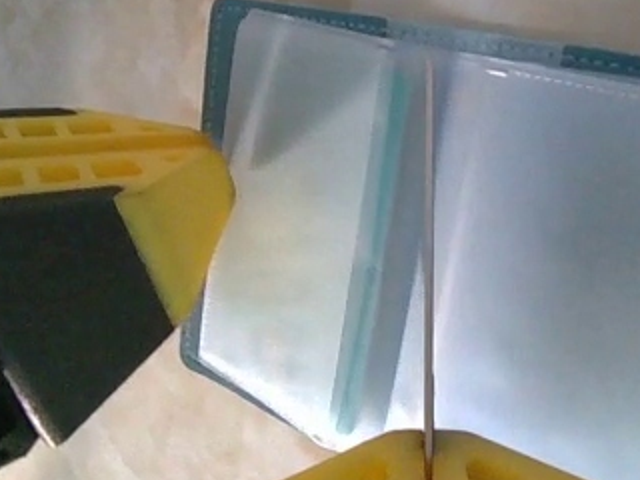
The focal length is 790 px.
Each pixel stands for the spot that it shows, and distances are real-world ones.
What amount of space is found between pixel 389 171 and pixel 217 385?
9.4 centimetres

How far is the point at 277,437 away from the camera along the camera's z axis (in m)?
0.217

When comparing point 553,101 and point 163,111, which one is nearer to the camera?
point 553,101

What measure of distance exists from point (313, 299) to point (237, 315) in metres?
0.028

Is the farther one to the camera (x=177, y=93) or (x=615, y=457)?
(x=177, y=93)

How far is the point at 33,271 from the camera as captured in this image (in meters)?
0.158

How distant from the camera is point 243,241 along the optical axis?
20.3 centimetres

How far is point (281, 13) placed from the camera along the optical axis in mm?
193

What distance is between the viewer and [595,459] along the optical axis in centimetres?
14.6

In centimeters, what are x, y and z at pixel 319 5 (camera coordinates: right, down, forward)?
(0.0, -5.8, 19.2)

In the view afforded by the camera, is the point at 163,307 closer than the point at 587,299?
No

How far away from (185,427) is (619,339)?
5.67 inches

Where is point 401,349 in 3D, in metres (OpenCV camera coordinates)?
(0.018, 0.024, 0.174)

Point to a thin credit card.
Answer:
(429,271)

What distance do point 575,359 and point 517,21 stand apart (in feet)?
0.225

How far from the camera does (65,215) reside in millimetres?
156

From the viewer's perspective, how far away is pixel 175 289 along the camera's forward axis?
17.4cm

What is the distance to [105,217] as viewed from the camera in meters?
0.160
